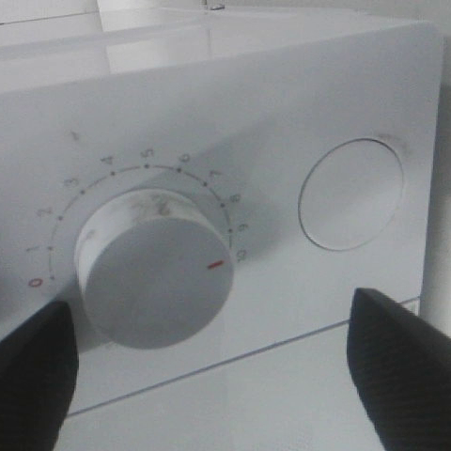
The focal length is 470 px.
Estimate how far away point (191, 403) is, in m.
0.14
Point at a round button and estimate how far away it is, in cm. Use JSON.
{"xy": [350, 196], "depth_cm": 13.4}
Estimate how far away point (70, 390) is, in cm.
12.2
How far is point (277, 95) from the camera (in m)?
0.12
